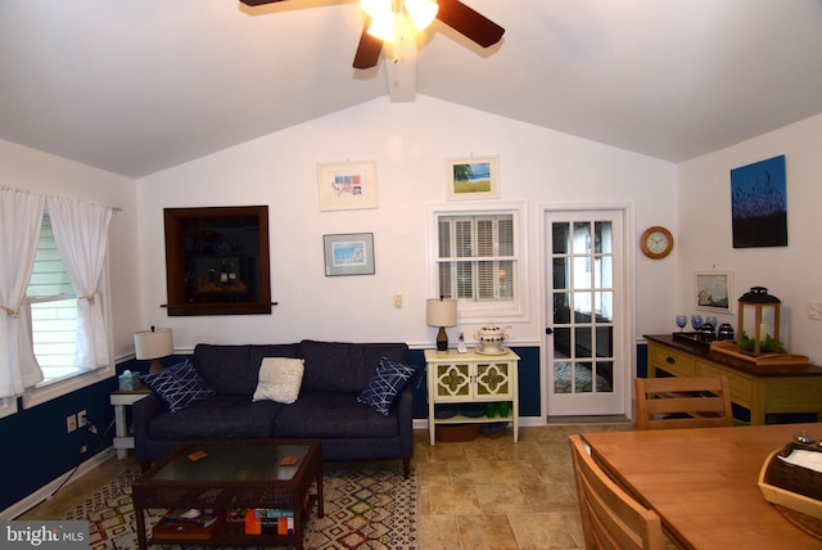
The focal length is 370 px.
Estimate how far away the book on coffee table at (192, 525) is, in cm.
189.3
